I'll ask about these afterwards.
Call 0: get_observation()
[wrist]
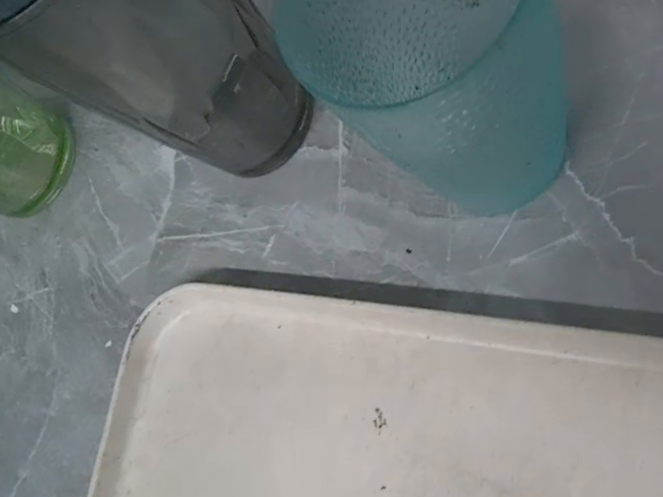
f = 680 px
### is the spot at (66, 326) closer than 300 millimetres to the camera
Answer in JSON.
{"answer": false}

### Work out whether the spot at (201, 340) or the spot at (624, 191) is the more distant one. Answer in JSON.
{"answer": "spot at (201, 340)"}

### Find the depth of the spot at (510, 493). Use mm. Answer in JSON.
{"answer_mm": 244}

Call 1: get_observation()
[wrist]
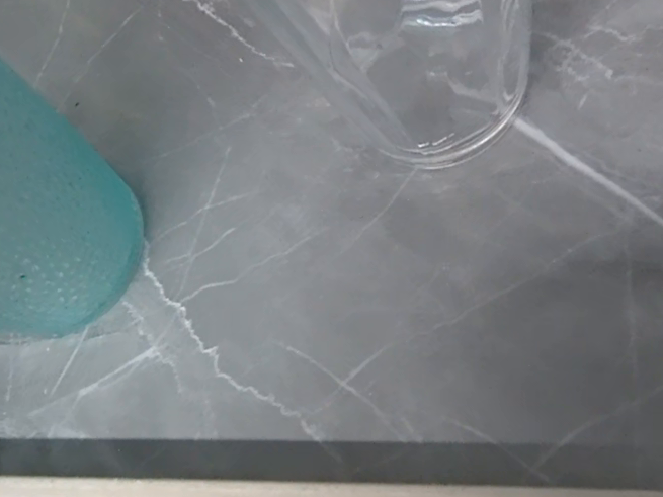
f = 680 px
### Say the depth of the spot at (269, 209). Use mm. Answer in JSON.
{"answer_mm": 231}

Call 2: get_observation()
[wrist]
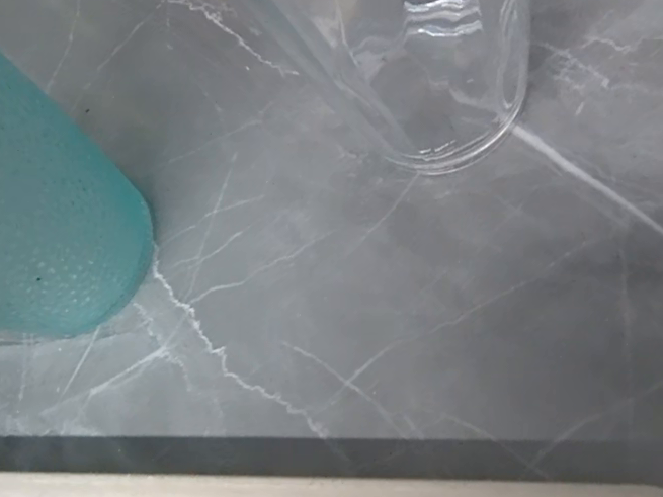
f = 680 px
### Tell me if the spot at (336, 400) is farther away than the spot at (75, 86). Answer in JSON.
{"answer": false}

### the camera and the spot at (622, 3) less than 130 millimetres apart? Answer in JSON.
{"answer": false}

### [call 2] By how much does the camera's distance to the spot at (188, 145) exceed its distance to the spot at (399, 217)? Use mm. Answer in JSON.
{"answer_mm": 40}

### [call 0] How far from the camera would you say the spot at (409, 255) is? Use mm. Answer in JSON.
{"answer_mm": 294}

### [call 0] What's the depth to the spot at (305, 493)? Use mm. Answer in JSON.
{"answer_mm": 284}

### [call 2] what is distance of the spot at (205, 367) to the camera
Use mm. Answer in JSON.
{"answer_mm": 229}

